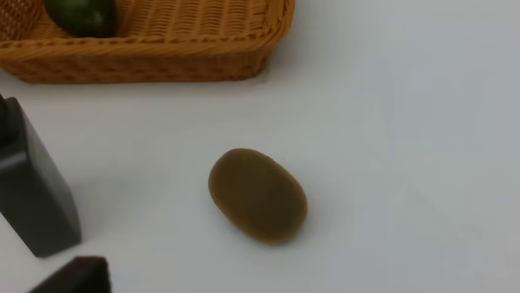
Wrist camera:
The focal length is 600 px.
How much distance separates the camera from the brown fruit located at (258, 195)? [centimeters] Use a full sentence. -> The distance between the lens and the brown fruit located at (258, 195) is 42.5 centimeters.
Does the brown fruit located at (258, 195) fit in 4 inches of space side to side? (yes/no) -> Yes.
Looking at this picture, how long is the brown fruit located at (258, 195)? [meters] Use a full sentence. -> The estimated length of the brown fruit located at (258, 195) is 0.082 meters.
